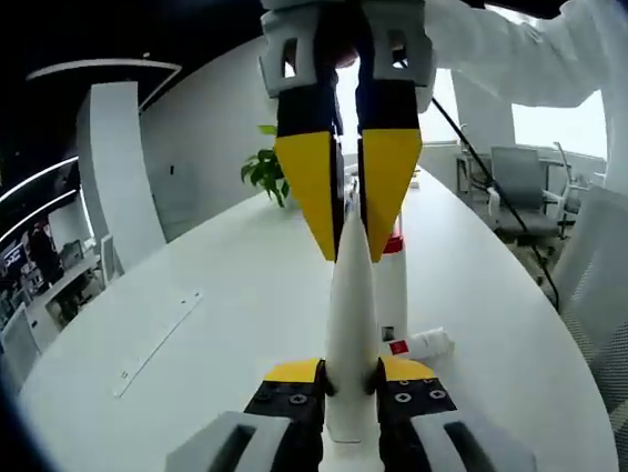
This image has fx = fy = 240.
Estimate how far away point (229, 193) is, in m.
2.56
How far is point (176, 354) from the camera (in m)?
0.25
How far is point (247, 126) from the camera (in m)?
2.22
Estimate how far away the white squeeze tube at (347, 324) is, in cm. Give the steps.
Physical size ≈ 1.7 cm
Edge pixels: (328, 324), (375, 324)
Size in the image = 375 − 328 = 47 px
Distance = focal length × physical size / size in the image = 240 × 1.7 / 47 = 8.7 cm
